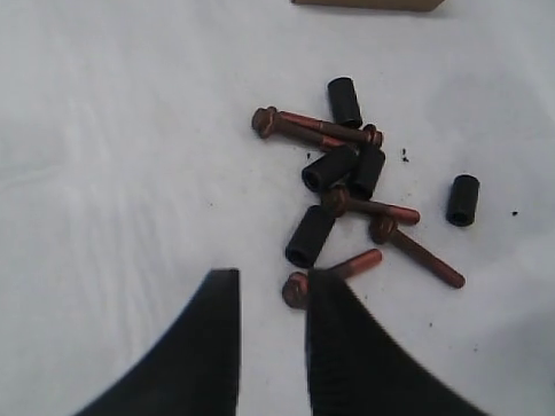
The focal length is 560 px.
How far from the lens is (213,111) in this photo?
1.089 ft

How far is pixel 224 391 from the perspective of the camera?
0.305 feet

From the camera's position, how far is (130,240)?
0.279m

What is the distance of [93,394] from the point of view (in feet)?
0.814

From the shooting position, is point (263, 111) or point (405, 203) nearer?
point (263, 111)

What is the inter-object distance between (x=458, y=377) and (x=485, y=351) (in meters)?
0.031

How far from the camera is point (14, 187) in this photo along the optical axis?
261mm

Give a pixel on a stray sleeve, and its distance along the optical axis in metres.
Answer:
(462, 199), 0.389 metres

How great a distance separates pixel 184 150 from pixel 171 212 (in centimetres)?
3.8

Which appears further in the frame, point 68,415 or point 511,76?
point 511,76

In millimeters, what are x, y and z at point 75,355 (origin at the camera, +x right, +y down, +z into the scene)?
(-87, 63, 250)

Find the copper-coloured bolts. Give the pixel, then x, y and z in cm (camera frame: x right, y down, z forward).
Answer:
(372,208), at (5.8, 0.0, 35.2)

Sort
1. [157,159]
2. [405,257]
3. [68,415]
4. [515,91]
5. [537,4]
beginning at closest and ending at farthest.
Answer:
[68,415]
[157,159]
[405,257]
[515,91]
[537,4]

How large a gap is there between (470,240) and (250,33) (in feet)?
0.676

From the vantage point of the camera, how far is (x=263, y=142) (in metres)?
0.341

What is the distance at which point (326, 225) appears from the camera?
322 millimetres

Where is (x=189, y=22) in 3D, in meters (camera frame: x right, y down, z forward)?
(-0.055, -0.117, 0.348)

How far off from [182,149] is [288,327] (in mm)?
111

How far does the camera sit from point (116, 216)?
28.0cm
